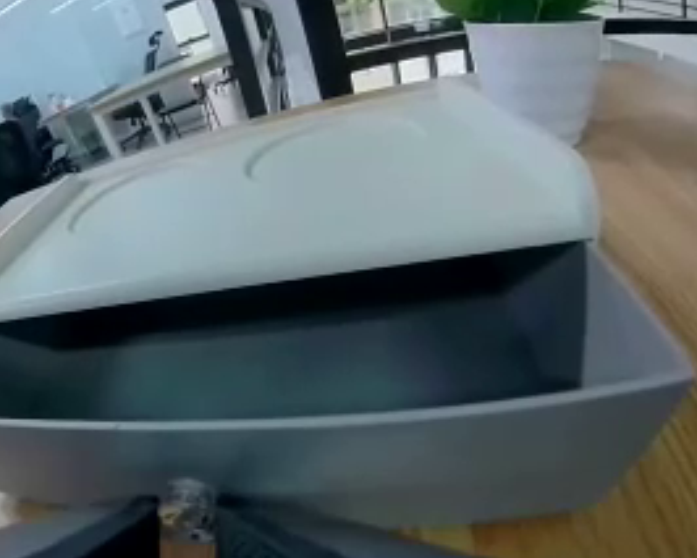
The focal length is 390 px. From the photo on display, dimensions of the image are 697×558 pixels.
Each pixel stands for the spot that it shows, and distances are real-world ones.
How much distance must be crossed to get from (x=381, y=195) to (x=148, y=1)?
486.7 cm

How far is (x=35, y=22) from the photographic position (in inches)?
121.97

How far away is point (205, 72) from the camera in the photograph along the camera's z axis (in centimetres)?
192.5

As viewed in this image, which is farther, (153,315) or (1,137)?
(1,137)

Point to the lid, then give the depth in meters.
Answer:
(284,213), 0.141 meters

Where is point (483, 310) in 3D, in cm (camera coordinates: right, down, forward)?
(4.2, 0.9, 13.1)

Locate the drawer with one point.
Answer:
[310, 412]

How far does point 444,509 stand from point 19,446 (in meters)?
0.14

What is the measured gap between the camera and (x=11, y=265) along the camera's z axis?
0.14 metres

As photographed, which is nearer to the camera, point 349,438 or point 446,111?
point 349,438

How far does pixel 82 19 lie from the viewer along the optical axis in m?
3.27

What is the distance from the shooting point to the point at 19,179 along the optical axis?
1135mm

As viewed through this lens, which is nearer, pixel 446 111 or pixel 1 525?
pixel 1 525

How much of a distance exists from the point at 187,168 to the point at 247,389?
0.482 ft

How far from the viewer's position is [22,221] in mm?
163

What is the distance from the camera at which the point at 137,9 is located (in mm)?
3432

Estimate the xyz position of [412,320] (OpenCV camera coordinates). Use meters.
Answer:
(0.020, 0.012, 0.126)

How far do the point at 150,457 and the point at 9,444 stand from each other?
0.05m

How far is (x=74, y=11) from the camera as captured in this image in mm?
3210
